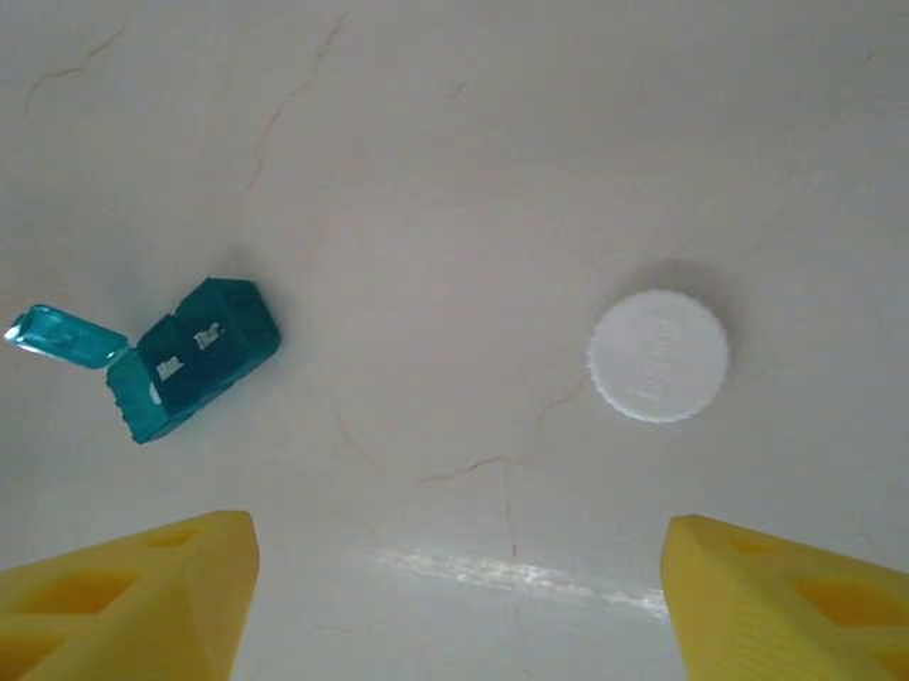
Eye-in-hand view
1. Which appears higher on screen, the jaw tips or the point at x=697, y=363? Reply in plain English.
The point at x=697, y=363 is higher in the image.
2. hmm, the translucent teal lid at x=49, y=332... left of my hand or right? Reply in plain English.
Compared with the jaws, the translucent teal lid at x=49, y=332 is off to the left.
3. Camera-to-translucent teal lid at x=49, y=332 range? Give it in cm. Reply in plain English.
The translucent teal lid at x=49, y=332 has a depth from the camera of 22.7 cm.
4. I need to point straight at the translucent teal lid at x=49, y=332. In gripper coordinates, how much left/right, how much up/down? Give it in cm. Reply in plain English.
To line the gripper up with the translucent teal lid at x=49, y=332 in its own frame, it should move 16.8 cm to the left and 2.7 cm down.
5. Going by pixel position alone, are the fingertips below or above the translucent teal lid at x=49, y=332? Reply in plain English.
In the camera image, the fingertips are below the translucent teal lid at x=49, y=332.
